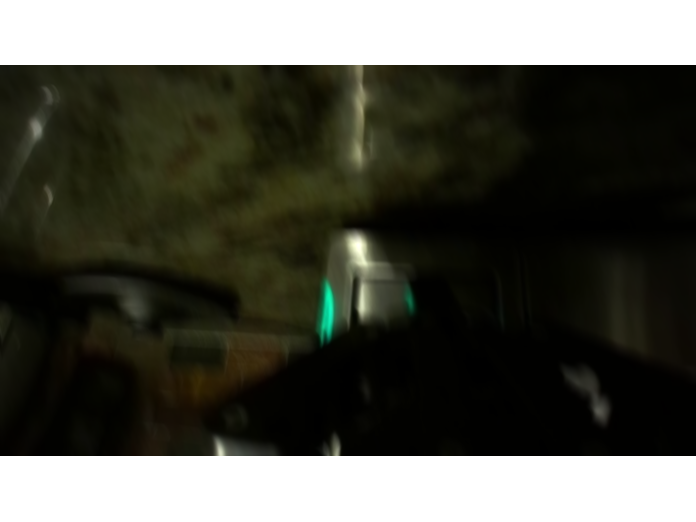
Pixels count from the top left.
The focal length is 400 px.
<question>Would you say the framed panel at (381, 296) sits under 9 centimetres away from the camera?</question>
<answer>No</answer>
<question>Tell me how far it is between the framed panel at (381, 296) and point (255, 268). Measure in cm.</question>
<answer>About 14.2 centimetres.</answer>
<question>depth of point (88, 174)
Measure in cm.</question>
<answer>It's 18.8 centimetres away.</answer>
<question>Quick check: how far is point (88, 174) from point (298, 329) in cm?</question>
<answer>~36.2 centimetres</answer>
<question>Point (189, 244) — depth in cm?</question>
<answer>I'd say 26.2 centimetres.</answer>
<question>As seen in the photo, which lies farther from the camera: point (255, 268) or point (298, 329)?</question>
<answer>Point (298, 329).</answer>
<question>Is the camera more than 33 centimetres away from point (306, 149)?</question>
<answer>No</answer>
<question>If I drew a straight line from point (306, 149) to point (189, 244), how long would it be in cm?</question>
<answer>roughly 14.2 centimetres</answer>
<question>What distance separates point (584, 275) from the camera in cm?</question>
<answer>It's 18.3 centimetres away.</answer>
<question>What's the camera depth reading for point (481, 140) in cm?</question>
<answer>Maybe 14.5 centimetres.</answer>
